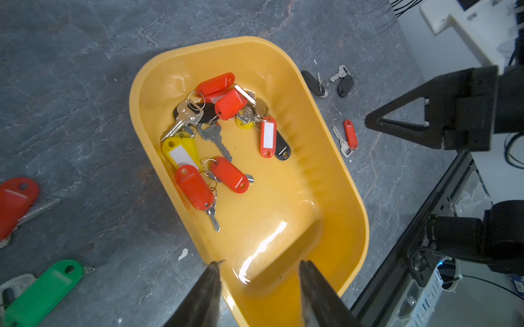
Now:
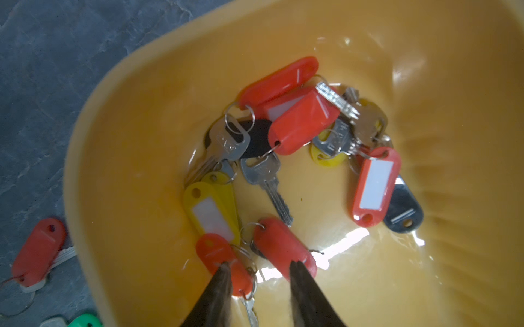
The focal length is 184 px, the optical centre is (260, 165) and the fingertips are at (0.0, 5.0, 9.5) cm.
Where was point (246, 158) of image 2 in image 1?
[201, 123]
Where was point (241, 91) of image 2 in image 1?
[198, 85]
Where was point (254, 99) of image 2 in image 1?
[205, 91]
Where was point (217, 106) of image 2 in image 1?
[183, 94]
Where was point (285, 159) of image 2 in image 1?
[224, 125]
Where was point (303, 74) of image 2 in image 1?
[228, 81]
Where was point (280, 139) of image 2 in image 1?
[221, 110]
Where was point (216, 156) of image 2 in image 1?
[183, 122]
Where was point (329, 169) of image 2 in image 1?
[246, 130]
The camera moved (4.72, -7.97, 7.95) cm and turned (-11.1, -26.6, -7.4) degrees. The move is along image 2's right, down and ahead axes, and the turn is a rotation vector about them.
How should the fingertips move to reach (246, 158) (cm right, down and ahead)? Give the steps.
In image 1: (201, 123)
Lens distortion: small
With the camera's turn undone = (201, 123) rotated by (11.1, 26.6, 7.4) degrees = (296, 83)
Shift in y = 83 − 158 = -75 px
Pixels from centre = 83 − 165 = -82 px
Depth = (focal length × move down − pixels from centre × move ahead) ÷ shift = (184 × (-7.97) − (-82) × 7.95) ÷ (-75) = (-1466.48 − (-651.9)) ÷ (-75) = -814.58 ÷ (-75) = 10.9 cm
Right of the camera = (x − centre x) × depth ÷ focal length = (246 − 260) × 10.9 ÷ 184 = -0.8 cm
Down from the camera = (y − centre y) × depth ÷ focal length = (158 − 165) × 10.9 ÷ 184 = -0.4 cm
From the fingertips = (right, down, depth) − fingertips = (-0.8, -0.4, 10.9) − (0.0, 5.0, 9.5) = (-0.8, -5.4, 1.4) cm
If I closed now, would that point be between the fingertips? no
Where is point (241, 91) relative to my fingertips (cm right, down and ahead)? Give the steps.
In image 1: (198, 85)
Lens distortion: small
With the camera's turn undone = (198, 85) rotated by (11.1, 26.6, 7.4) degrees = (298, 39)
Shift in x = 298 − 241 = 57 px
Pixels from centre = 298 − 260 = 38 px
Depth = (focal length × move right − pixels from centre × move ahead) ÷ shift = (184 × 4.72 − 38 × 7.95) ÷ 57 = (868.48 − 302.1) ÷ 57 = 566.38 ÷ 57 = 9.9 cm
Right of the camera ≈ -1.0 cm
Down from the camera ≈ -3.7 cm
From the fingertips = (right, down, depth) − fingertips = (-1.0, -3.7, 9.9) − (0.0, 5.0, 9.5) = (-1.0, -8.7, 0.4) cm
If I closed now, would that point be between the fingertips? no
